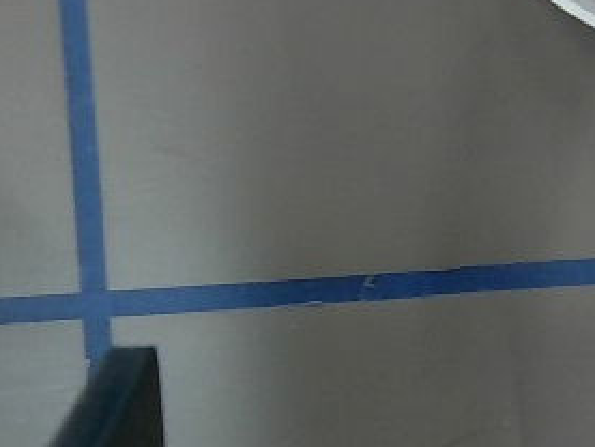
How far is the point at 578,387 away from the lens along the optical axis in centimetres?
36.0

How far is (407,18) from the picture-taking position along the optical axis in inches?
13.77

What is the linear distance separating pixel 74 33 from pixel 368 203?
12.1cm

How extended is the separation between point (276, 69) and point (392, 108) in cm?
4.4

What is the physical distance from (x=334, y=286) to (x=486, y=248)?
0.06 meters

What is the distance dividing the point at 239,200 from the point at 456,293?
0.09 meters

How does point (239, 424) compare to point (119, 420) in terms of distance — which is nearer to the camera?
point (119, 420)

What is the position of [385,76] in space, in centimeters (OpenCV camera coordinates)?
(3.1, -5.3, 35.3)

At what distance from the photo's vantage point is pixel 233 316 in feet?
1.20

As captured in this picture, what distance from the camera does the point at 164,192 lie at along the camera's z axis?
36.2 centimetres

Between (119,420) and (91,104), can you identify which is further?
(91,104)

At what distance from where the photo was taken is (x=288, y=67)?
0.35 m

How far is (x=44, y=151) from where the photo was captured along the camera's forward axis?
1.192ft

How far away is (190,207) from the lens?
0.36 meters

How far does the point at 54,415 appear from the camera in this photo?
0.37m

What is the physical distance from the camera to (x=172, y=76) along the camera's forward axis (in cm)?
35.7

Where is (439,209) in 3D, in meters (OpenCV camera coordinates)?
(0.051, -0.005, 0.357)

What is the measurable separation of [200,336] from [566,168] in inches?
5.71

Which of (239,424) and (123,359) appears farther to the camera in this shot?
(239,424)

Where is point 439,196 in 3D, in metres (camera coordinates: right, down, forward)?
(0.051, -0.010, 0.356)

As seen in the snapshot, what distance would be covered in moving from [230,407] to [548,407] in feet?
0.38
